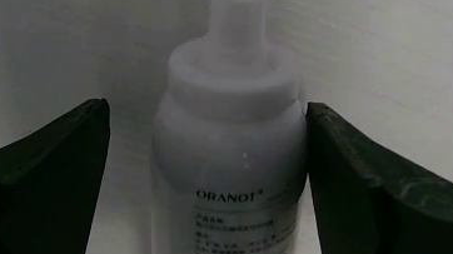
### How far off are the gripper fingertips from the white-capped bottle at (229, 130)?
3.4 cm

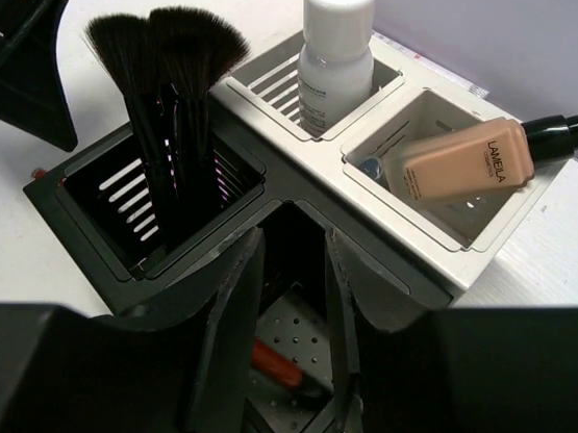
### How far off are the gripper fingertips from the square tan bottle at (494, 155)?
10.9 cm

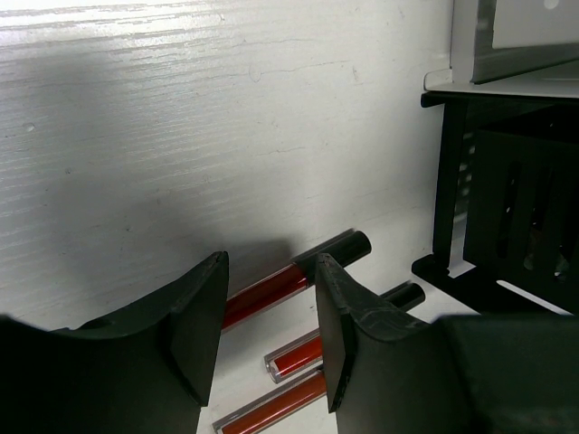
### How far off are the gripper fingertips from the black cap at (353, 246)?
5.0 cm

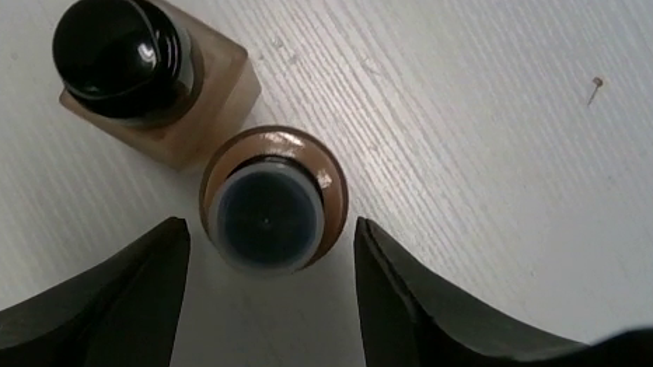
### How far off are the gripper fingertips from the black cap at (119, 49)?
7.7 cm

